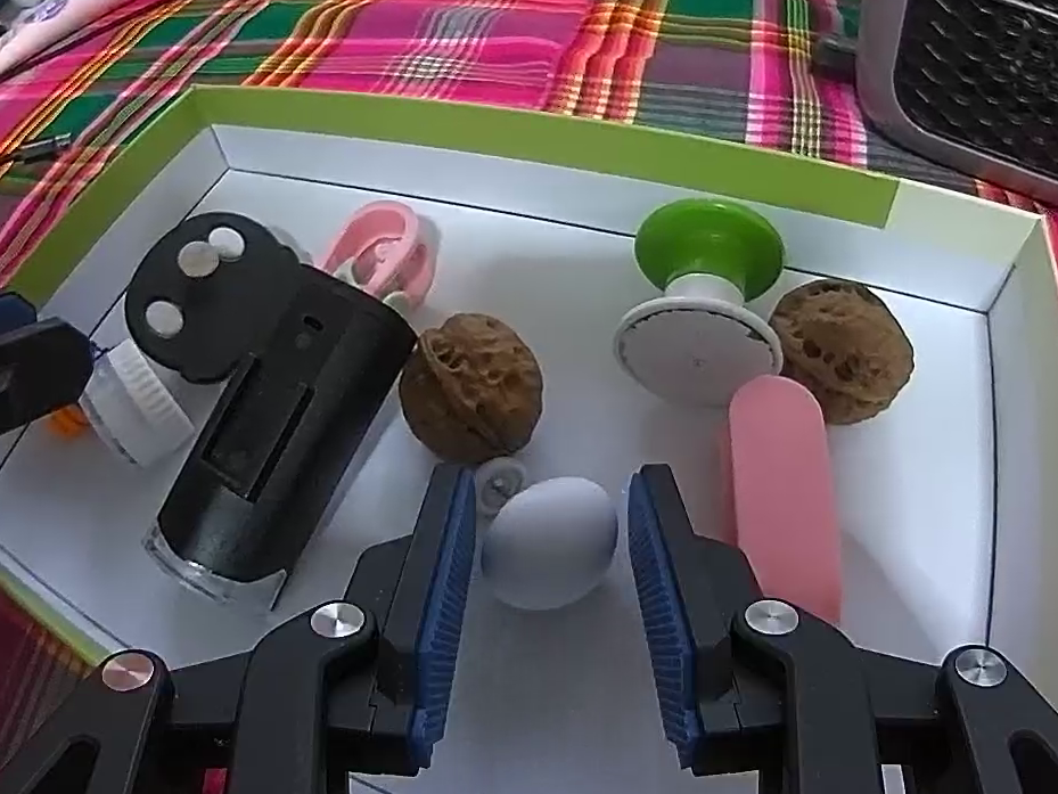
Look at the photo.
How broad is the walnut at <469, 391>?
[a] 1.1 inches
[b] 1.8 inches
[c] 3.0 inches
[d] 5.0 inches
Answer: [a] 1.1 inches
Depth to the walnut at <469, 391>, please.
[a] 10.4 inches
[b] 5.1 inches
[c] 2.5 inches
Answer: [b] 5.1 inches
